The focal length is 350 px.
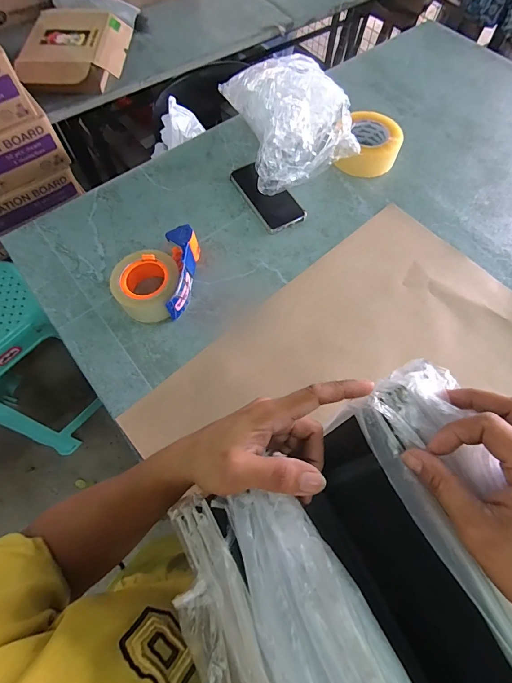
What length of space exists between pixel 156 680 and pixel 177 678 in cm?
1.7

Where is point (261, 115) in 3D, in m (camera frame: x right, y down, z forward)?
(0.011, -0.425, 0.631)

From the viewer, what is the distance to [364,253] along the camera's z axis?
60.8 cm

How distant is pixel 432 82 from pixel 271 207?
0.589 m

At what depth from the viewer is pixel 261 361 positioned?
52.7cm

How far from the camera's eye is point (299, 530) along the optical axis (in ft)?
0.702

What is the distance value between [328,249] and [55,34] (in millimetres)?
1123

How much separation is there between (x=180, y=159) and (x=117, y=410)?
1.766 feet

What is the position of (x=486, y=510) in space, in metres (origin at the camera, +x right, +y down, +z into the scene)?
(0.126, 0.092, 0.191)

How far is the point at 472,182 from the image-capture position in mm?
683

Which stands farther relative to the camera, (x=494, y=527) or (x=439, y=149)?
(x=439, y=149)

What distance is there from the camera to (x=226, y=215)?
64.9cm

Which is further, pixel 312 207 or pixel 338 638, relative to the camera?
pixel 312 207

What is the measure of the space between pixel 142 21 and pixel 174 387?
1.363m

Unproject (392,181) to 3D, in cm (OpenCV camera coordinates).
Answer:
(27.7, -32.7, 68.8)

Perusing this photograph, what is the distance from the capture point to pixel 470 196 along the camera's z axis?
2.190 feet

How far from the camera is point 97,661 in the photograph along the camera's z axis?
8.10 inches

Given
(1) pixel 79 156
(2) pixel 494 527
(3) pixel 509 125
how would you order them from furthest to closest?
1. (1) pixel 79 156
2. (3) pixel 509 125
3. (2) pixel 494 527

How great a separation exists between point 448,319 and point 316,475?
44.8 centimetres

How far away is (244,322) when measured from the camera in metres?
0.557

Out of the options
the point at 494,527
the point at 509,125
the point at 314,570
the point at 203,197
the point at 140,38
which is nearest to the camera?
the point at 494,527

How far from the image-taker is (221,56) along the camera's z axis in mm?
1134

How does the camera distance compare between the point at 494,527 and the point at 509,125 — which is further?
the point at 509,125
